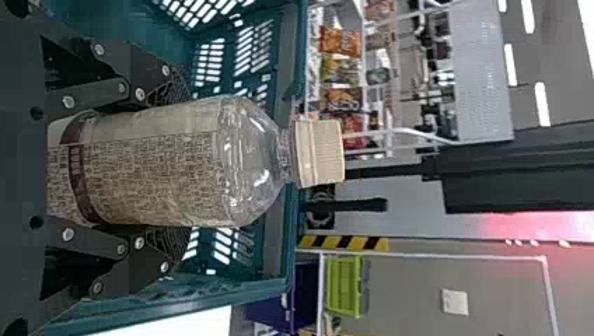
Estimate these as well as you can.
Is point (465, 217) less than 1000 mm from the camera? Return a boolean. False
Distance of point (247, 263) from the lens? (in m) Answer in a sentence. Point (247, 263) appears at a camera distance of 0.406 m.
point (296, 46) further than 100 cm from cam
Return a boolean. False
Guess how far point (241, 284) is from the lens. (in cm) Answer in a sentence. The z-distance from the camera to point (241, 284) is 29.5 cm.
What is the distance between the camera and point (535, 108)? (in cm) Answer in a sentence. The estimated depth of point (535, 108) from the camera is 523.3 cm.
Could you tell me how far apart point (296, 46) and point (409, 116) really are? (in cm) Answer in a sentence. The direct distance between point (296, 46) and point (409, 116) works out to 723.7 cm.
